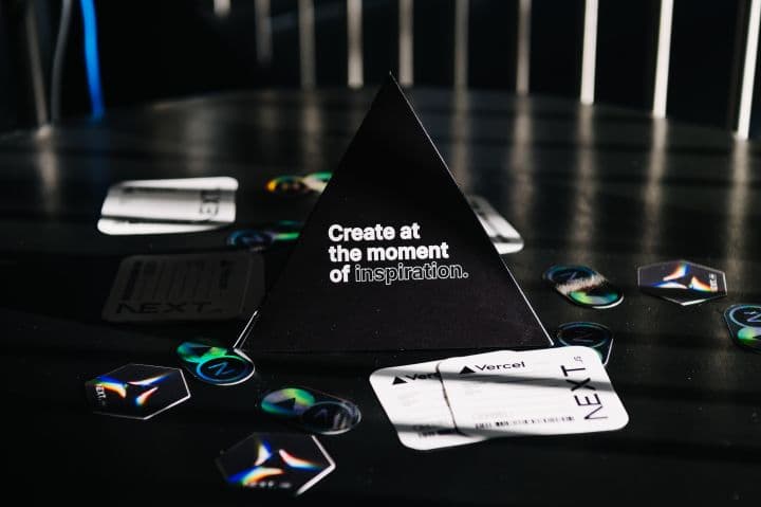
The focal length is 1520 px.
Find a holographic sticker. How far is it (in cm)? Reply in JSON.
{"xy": [276, 463], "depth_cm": 62.9}
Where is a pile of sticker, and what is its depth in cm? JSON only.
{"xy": [499, 397], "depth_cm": 67.6}
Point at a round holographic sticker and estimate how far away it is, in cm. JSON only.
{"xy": [216, 363], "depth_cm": 70.4}
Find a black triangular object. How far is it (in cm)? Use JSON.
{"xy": [425, 291], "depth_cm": 72.8}
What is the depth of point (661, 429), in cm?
65.2
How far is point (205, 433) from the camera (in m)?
0.648
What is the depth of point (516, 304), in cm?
72.5
